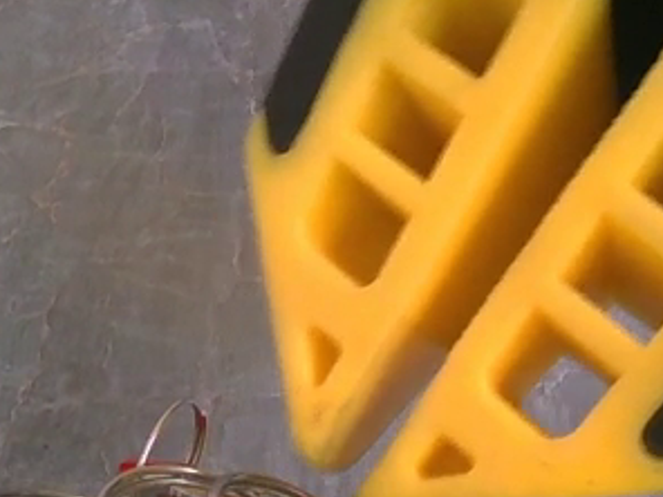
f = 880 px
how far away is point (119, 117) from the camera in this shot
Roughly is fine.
34 centimetres
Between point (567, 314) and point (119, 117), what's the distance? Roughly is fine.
29 centimetres
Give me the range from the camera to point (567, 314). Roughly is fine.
8 centimetres
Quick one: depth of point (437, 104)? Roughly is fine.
9 centimetres
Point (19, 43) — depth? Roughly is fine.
36 centimetres
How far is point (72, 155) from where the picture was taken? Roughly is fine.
33 centimetres
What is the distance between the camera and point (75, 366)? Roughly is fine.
29 centimetres
